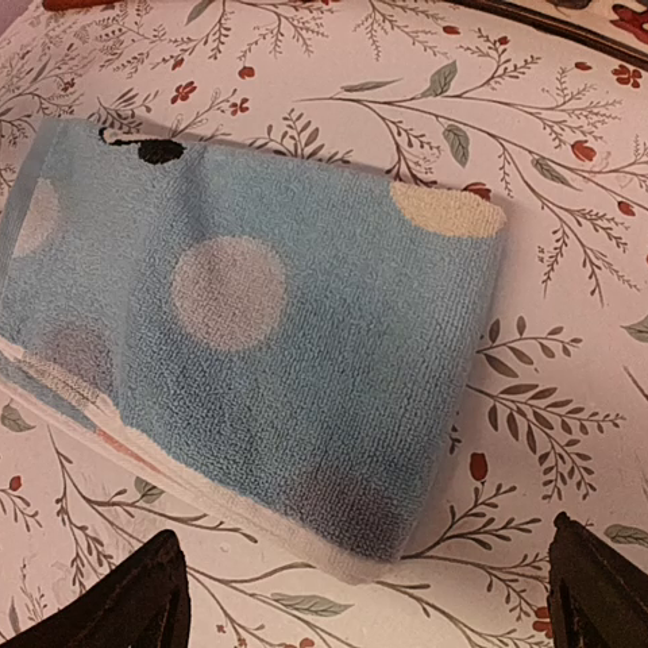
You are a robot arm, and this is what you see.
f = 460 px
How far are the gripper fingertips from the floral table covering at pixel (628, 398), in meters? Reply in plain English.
Straight-line range from the fingertips to the floral table covering at pixel (628, 398): 0.106 m.

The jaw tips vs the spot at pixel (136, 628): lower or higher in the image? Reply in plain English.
In the image, the jaw tips appear higher than the spot at pixel (136, 628).

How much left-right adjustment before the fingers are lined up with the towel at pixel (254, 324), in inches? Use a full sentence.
To be in line with the towel at pixel (254, 324), the fingertips should slide 1.5 in left.

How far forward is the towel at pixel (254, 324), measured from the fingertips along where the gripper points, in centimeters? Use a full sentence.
In the gripper's forward direction, the gap from the tips to the towel at pixel (254, 324) measures 8.1 cm.

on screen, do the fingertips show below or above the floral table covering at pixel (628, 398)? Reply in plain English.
In the picture, the fingertips are below the floral table covering at pixel (628, 398).

